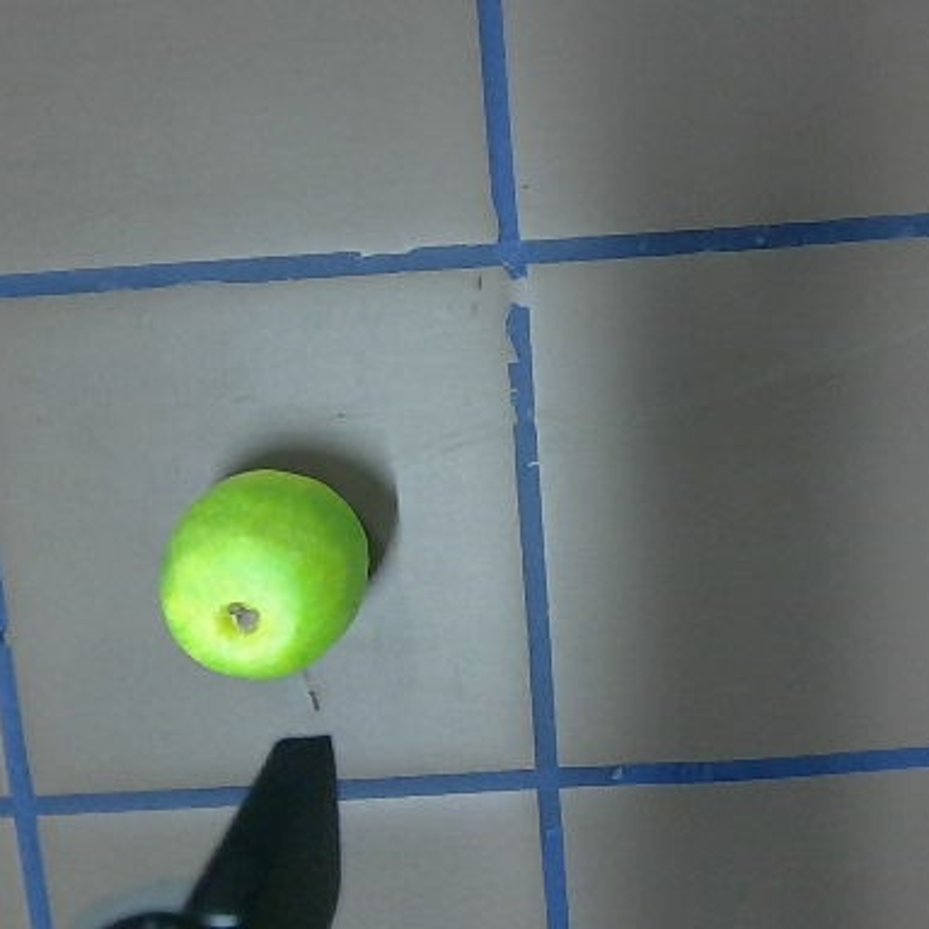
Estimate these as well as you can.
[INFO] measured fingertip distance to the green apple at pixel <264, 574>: 29.4cm.
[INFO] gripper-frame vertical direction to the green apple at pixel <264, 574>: Down.
